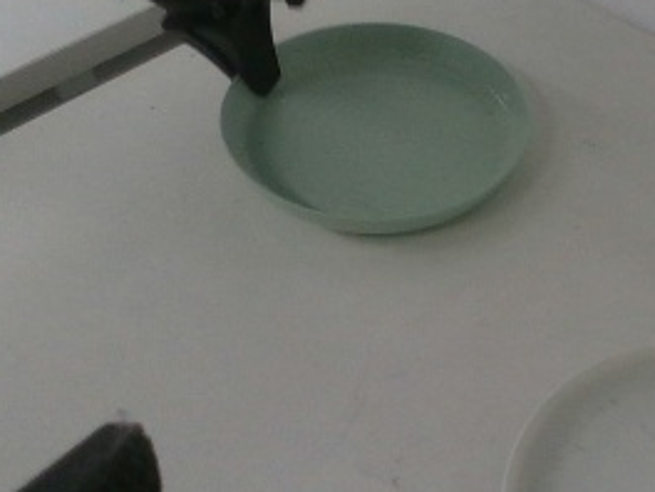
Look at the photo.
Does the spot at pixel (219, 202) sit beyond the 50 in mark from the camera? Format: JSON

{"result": false}

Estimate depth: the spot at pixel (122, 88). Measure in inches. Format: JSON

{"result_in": 29.8}

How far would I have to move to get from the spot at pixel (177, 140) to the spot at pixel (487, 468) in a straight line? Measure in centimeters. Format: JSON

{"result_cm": 31.0}

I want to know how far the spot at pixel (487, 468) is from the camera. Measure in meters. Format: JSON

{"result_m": 0.505}

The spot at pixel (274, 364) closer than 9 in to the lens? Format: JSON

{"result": false}

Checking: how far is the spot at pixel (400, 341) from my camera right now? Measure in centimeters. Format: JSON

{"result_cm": 56.6}

